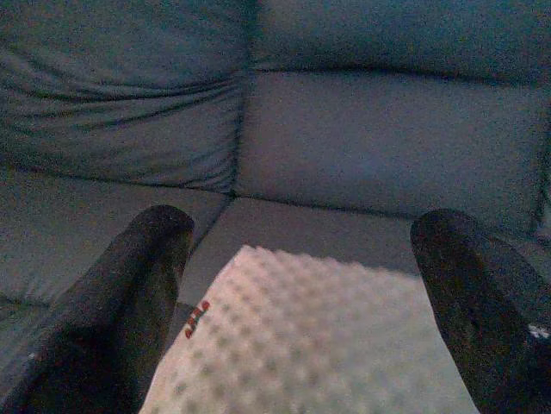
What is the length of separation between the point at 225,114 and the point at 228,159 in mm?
75

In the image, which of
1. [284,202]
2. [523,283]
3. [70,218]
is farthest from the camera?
[284,202]

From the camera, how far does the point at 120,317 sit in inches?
2.44

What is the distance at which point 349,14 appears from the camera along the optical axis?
1.672 feet

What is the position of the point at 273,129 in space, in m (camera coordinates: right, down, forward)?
(-0.008, -0.128, 0.581)

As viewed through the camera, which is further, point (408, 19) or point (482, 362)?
point (408, 19)

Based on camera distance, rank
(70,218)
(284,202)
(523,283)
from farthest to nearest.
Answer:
(284,202) > (70,218) > (523,283)

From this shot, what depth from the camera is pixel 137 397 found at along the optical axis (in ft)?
0.233

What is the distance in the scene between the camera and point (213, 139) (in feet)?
1.930

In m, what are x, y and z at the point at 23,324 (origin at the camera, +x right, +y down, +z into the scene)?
(-0.230, 0.106, 0.313)

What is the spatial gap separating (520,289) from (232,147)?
1.834 ft

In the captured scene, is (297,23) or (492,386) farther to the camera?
(297,23)

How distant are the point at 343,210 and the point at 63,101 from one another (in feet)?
1.583

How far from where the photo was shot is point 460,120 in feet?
1.723

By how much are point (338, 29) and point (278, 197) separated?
276 mm

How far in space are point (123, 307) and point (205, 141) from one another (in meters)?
0.546

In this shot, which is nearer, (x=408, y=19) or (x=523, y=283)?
(x=523, y=283)

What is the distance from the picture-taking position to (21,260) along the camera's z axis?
381mm

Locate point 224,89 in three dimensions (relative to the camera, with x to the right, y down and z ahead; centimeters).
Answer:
(-9.0, -19.6, 58.0)

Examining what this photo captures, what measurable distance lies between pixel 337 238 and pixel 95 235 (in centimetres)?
30.8

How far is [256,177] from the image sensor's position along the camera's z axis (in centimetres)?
59.8

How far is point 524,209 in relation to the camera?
530 mm

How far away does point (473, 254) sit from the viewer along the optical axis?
0.075 meters
